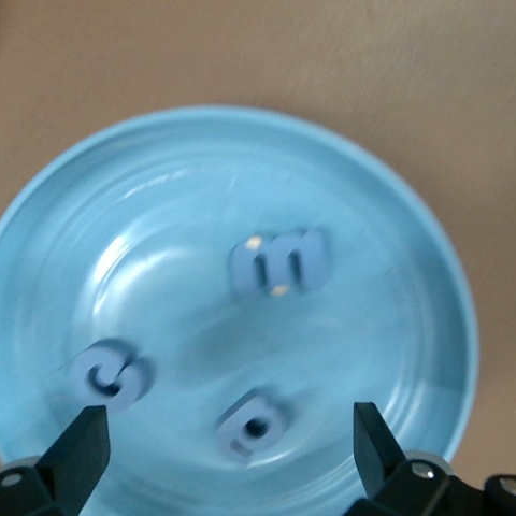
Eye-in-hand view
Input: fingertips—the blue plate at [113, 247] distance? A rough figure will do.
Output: 8 cm
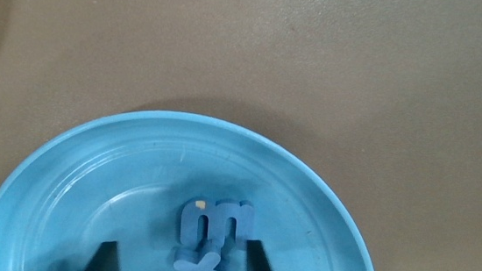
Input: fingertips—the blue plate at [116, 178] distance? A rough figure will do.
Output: 5 cm
